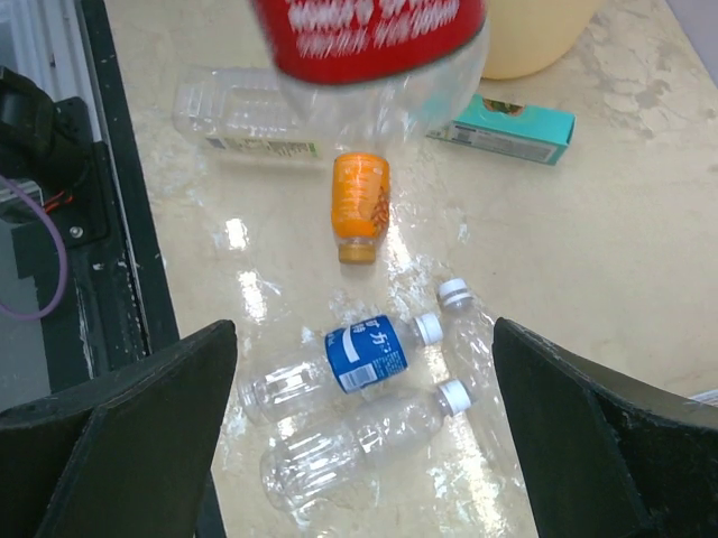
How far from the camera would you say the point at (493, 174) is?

I'd say 522 mm.

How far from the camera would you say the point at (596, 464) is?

I'd say 81 mm.

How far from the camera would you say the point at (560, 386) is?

I'd say 96 mm.

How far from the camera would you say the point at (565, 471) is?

I'd say 93 mm.

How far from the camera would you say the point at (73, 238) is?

I'd say 520 mm.

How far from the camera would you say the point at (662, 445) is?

I'd say 62 mm.

